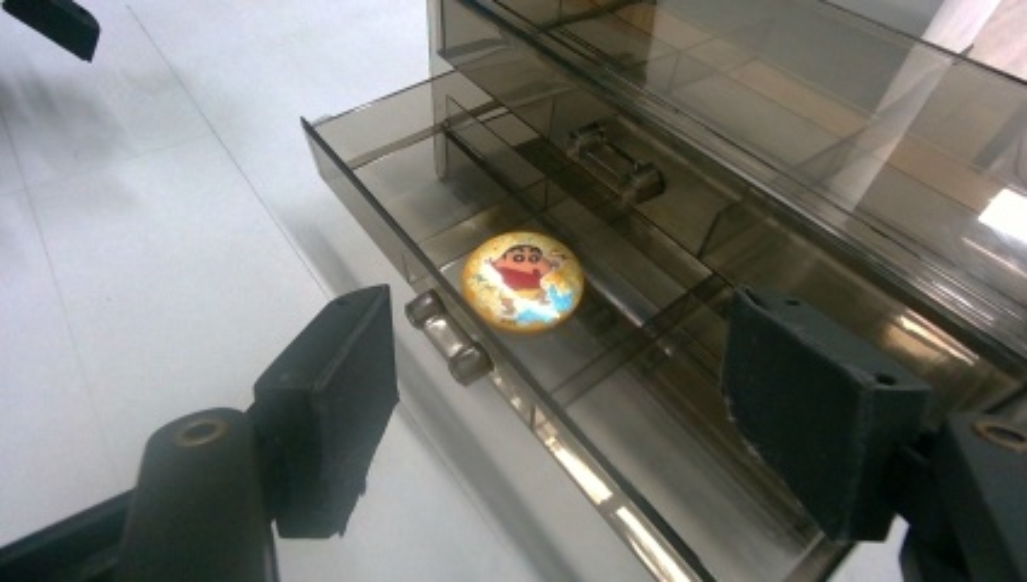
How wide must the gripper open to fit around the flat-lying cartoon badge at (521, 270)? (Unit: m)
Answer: 0.042
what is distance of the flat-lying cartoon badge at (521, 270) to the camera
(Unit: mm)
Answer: 189
